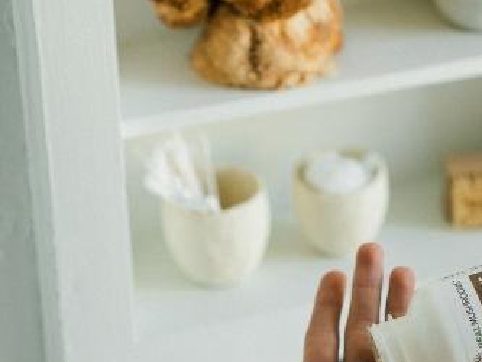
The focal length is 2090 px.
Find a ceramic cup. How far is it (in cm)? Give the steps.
Location: (220, 230)
Edges: (183, 272), (264, 186)
Size in the image = sqrt((264 - 183)^2 + (272 - 186)^2) = 118 px
Actual size ≈ 8.5 cm
Depth = focal length * actual size / size in the image = 2090 * 8.5 / 118 = 150.6 cm
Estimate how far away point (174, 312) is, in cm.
150.1
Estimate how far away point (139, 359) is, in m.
1.47
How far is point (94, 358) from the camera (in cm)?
145.2
